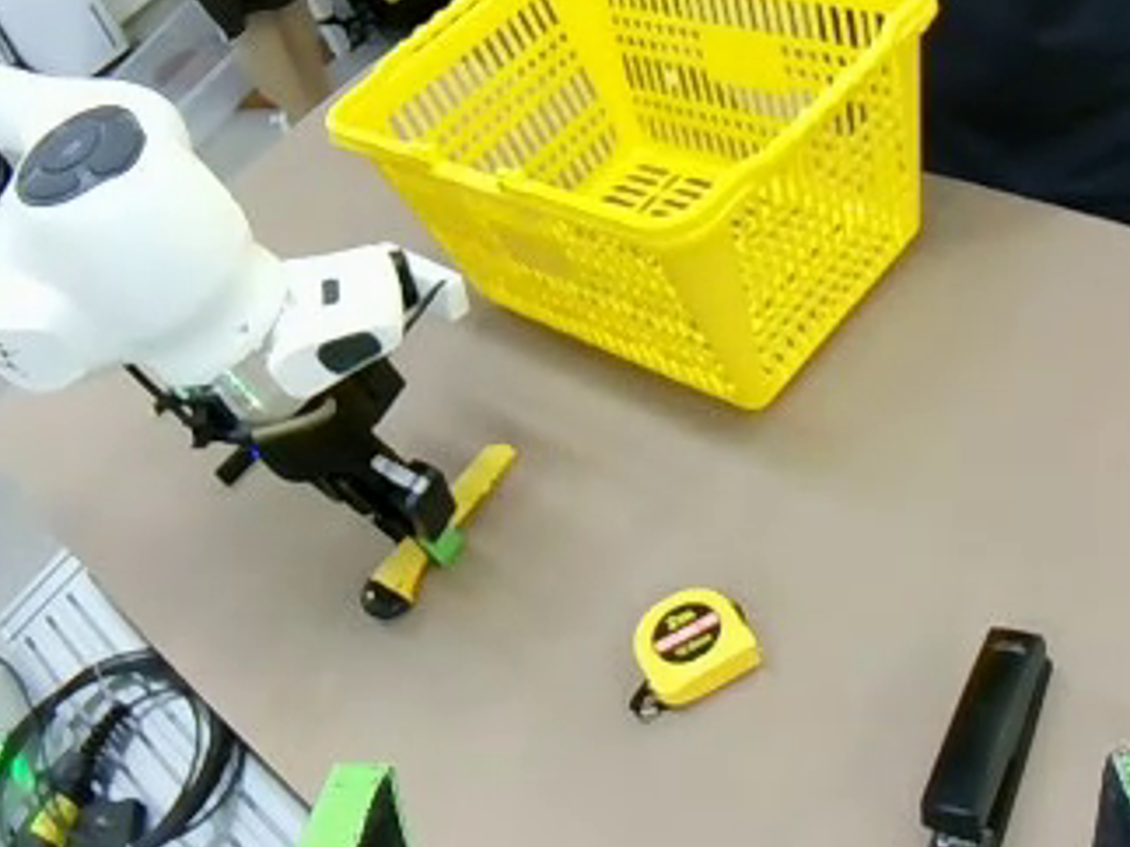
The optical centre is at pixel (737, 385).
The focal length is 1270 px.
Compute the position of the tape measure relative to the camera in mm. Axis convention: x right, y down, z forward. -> (-23, 130, 669)
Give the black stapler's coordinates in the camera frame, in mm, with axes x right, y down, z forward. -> (121, 148, 567)
